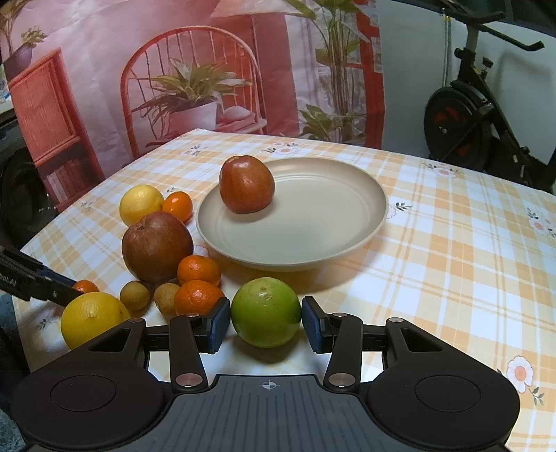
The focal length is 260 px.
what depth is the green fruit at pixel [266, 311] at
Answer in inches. I'd say 5.0 inches.
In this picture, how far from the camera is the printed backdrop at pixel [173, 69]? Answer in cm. Approximately 56.7 centimetres.
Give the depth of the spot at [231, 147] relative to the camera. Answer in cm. Estimated at 48.3 centimetres.
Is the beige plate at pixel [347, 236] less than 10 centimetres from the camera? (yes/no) no
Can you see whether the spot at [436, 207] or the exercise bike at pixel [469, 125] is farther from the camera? The exercise bike at pixel [469, 125] is further.
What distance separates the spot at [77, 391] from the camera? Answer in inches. It's about 1.7 inches away.
